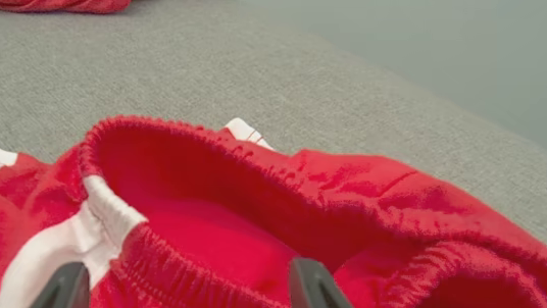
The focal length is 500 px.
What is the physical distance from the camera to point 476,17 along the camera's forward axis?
648 millimetres

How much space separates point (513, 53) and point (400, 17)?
141mm

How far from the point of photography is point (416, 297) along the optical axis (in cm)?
11.9

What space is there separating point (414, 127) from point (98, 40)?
20.8 cm

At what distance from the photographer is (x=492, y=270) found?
0.121m

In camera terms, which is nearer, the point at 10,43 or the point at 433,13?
the point at 10,43

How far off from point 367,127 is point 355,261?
17.3 centimetres

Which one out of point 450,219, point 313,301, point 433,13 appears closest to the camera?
point 313,301

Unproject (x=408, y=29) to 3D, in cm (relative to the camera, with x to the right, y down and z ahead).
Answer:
(16.2, -15.1, 70.3)

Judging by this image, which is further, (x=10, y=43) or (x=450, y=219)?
(x=10, y=43)

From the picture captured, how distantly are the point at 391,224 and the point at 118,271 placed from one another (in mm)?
72

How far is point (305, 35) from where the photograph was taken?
0.435m

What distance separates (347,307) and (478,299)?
0.050m

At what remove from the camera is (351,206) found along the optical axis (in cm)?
13.7

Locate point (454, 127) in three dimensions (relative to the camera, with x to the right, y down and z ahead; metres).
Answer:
(0.105, -0.013, 0.333)

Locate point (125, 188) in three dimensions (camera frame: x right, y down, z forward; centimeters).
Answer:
(-4.4, 1.0, 14.5)

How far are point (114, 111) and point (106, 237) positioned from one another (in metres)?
0.149

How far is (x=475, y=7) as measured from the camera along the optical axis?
64.7cm

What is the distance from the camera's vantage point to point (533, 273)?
125 mm

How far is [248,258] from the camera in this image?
141 mm

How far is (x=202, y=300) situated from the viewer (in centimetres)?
12.3

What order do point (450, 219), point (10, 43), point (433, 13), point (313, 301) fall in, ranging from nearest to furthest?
1. point (313, 301)
2. point (450, 219)
3. point (10, 43)
4. point (433, 13)

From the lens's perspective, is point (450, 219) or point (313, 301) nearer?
point (313, 301)
